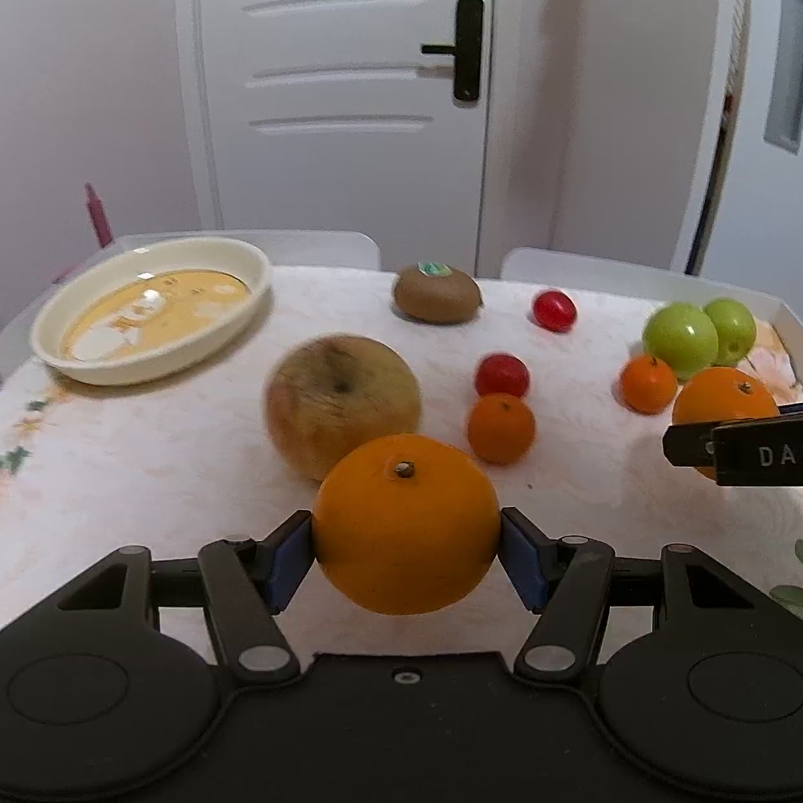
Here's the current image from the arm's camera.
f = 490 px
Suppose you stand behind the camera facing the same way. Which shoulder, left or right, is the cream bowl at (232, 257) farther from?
Right
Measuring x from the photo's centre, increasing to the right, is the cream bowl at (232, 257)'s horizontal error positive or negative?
Negative
